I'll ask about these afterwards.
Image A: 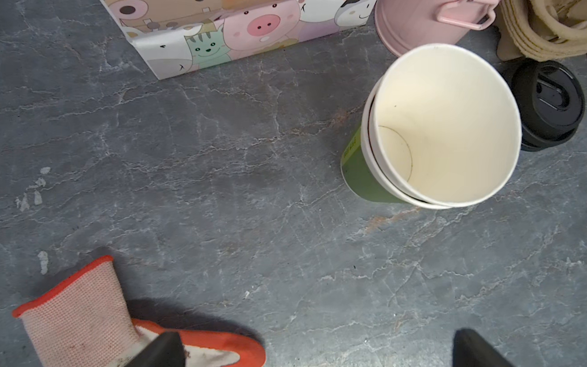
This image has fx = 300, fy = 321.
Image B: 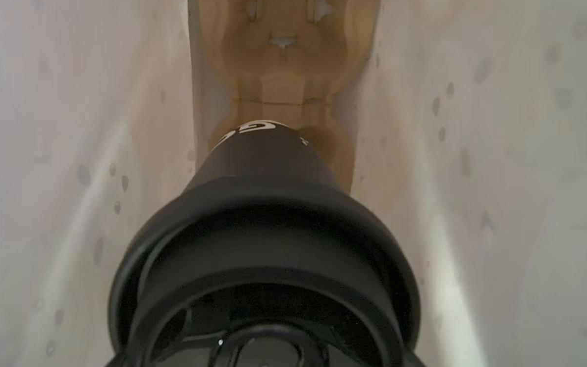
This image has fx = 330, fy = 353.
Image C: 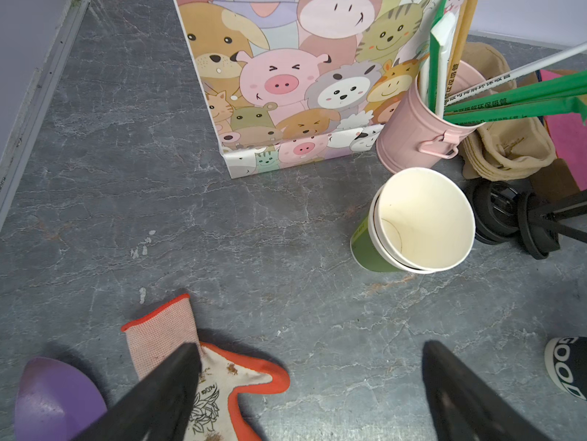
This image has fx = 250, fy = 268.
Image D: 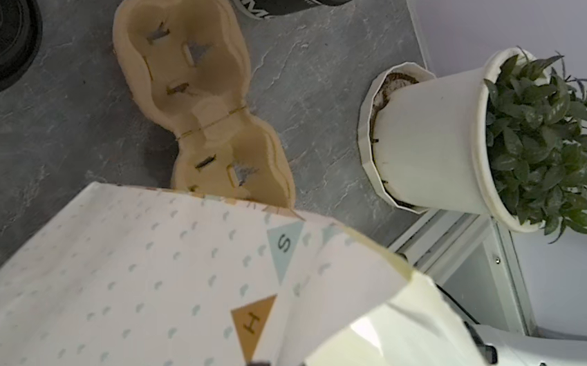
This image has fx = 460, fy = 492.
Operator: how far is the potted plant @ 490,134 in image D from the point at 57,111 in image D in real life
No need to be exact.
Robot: 14 inches
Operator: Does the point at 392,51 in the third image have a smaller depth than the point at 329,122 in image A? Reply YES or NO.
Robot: YES
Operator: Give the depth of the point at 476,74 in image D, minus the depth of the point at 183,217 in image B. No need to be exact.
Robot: 14 inches
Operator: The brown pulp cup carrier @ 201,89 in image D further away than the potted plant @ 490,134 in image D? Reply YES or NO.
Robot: NO
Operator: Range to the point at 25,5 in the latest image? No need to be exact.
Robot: 11 inches
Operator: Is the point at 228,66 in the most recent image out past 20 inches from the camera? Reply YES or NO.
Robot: NO
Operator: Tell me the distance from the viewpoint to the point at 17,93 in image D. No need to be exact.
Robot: 12 inches
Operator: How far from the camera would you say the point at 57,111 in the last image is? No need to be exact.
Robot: 13 inches
